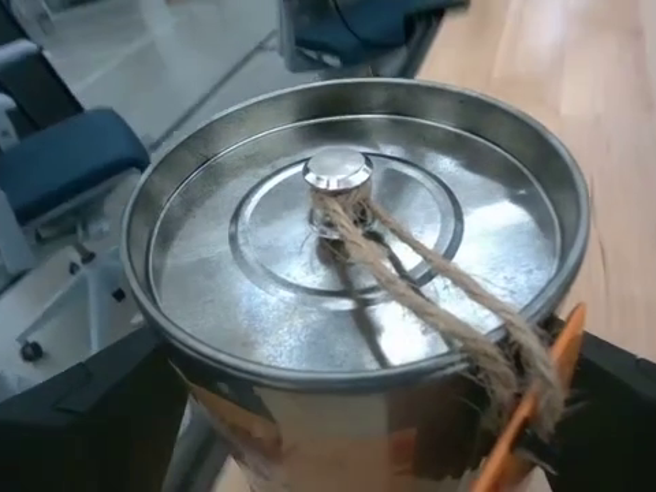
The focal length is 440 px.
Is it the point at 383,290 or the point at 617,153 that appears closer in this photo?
the point at 383,290

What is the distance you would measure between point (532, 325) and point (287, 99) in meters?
0.10

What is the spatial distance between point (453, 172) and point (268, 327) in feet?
0.22

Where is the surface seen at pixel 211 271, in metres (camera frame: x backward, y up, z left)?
(-0.104, -0.006, 0.028)

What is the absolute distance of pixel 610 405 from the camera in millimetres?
68

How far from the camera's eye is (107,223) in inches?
43.00

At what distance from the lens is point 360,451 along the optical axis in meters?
0.08

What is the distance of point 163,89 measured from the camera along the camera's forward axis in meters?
2.91

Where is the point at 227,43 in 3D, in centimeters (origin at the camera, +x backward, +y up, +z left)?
(-328.3, 152.8, 76.0)

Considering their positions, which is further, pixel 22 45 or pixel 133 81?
pixel 133 81

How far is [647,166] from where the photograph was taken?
0.748 feet

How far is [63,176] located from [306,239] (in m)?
1.12

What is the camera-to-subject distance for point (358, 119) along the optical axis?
0.481 feet

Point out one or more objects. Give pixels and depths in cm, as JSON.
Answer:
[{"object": "silver holder", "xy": [353, 260], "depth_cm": 9.8}]

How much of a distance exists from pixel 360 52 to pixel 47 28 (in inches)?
173.40

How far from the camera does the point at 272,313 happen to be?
9.3cm

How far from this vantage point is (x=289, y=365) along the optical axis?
0.08 m

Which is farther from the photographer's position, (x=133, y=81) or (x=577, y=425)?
(x=133, y=81)
